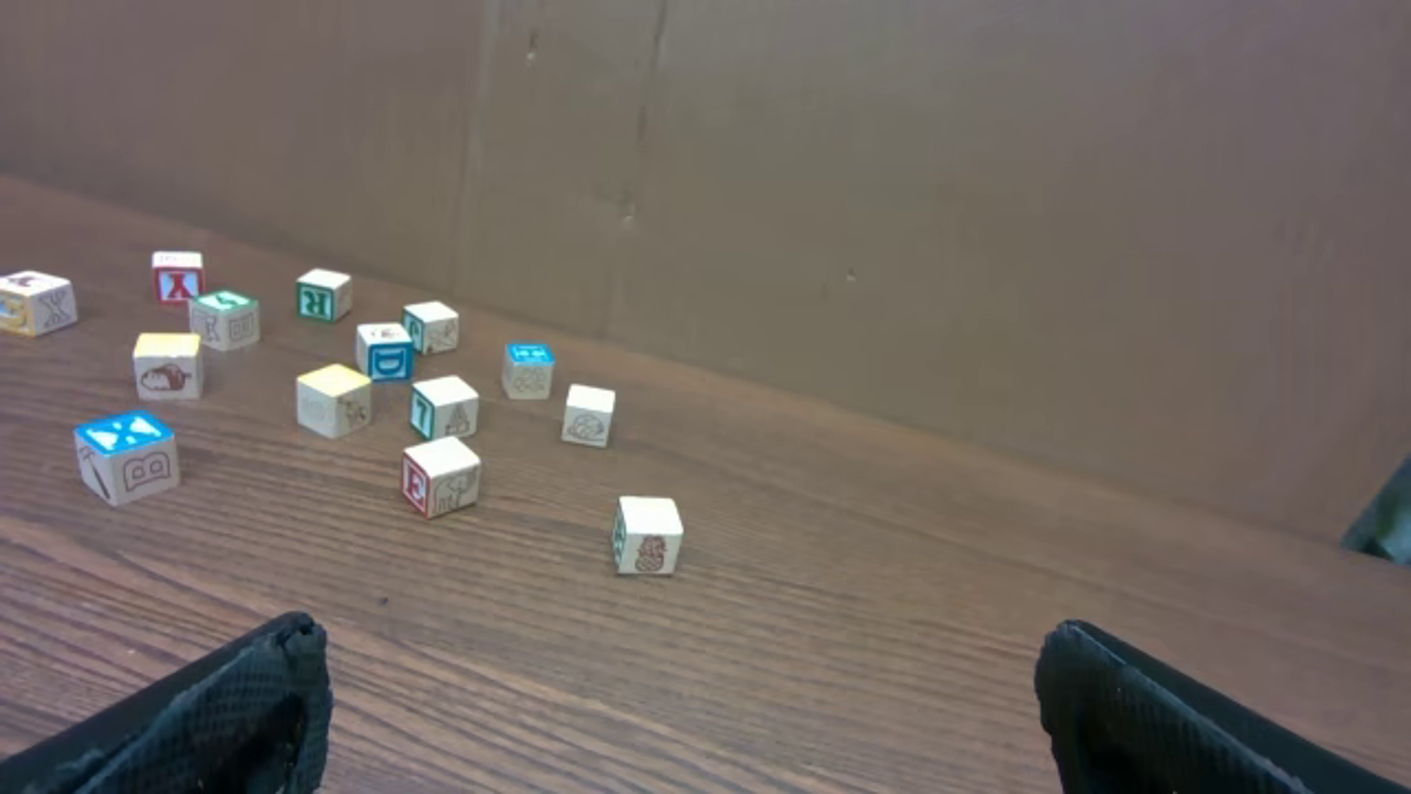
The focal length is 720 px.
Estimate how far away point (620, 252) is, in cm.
61.9
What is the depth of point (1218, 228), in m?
0.522
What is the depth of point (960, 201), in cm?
54.9
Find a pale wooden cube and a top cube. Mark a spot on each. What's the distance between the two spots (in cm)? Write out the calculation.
Pale wooden cube: pixel (128, 466), depth ~ 33.5 cm
Top cube: pixel (325, 287), depth ~ 54.3 cm
Difference across the image ~ 11.6 cm
Depth difference = 54.3 - 33.5 = 20.8 cm
Total distance = sqrt(difference across the image**2 + depth difference**2) = sqrt(11.6**2 + 20.8**2) = 23.8 cm
